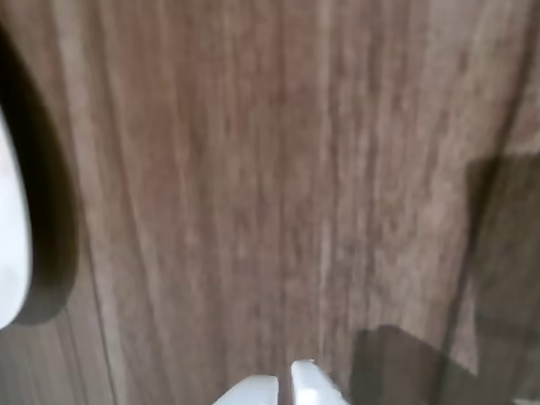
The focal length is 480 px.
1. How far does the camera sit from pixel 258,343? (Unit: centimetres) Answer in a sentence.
Measured from the camera, pixel 258,343 is 16 centimetres away.
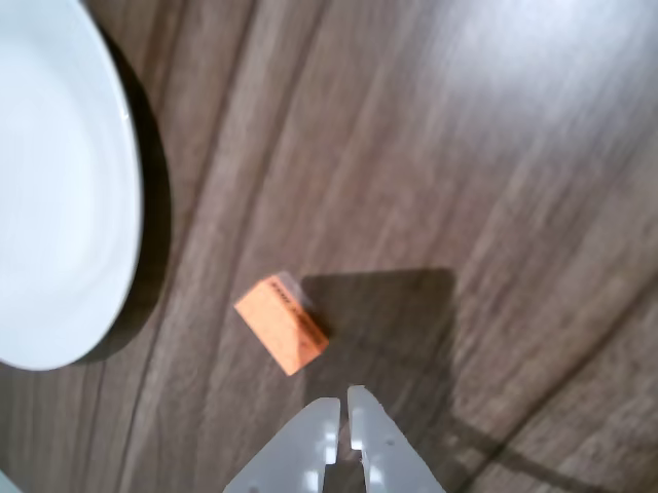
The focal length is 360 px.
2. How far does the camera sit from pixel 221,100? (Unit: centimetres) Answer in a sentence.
Measured from the camera, pixel 221,100 is 14 centimetres away.
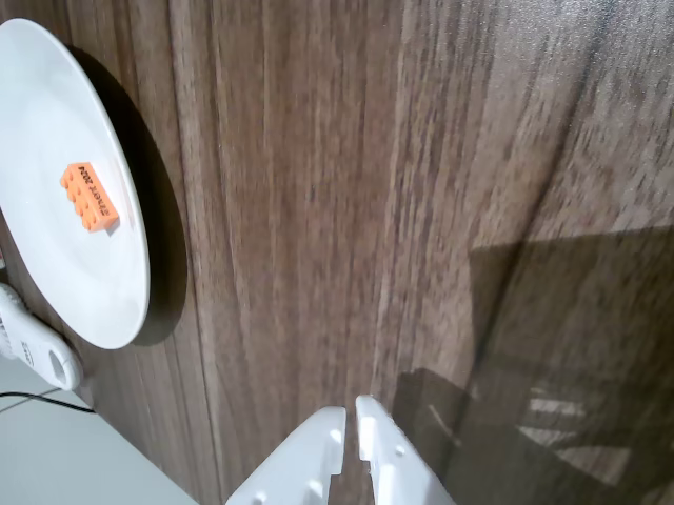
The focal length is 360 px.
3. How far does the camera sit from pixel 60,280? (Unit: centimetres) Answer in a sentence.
Measured from the camera, pixel 60,280 is 27 centimetres away.
